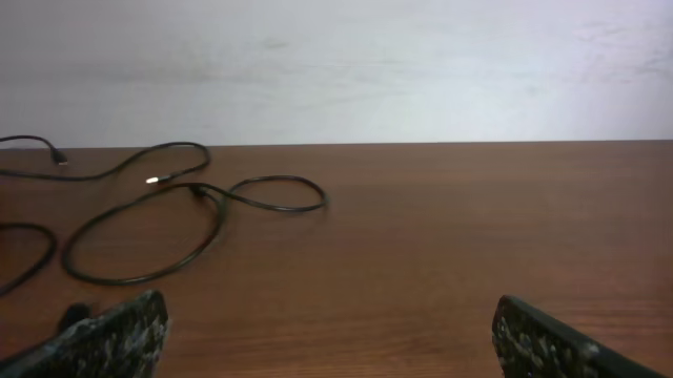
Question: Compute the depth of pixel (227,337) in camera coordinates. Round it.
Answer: About 28cm.

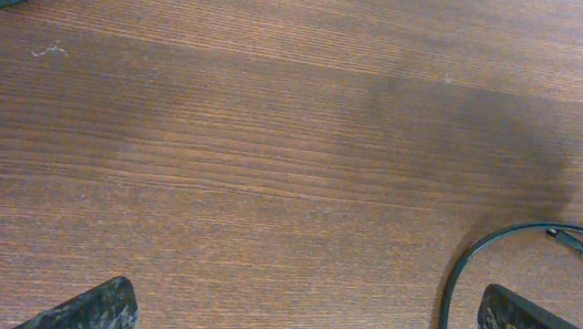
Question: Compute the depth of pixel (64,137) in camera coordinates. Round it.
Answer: About 24cm.

